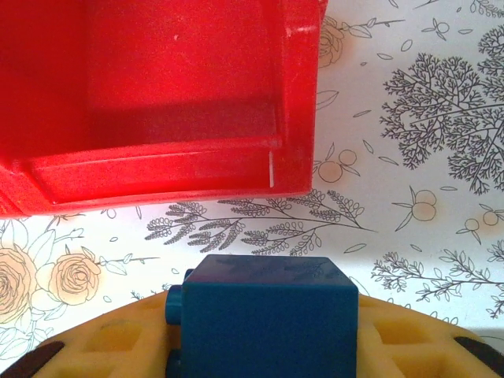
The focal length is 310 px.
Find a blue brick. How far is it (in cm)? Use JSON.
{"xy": [268, 311], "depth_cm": 6.8}
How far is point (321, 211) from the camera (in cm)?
15.0
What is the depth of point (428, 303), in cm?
14.2
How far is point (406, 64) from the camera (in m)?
0.154
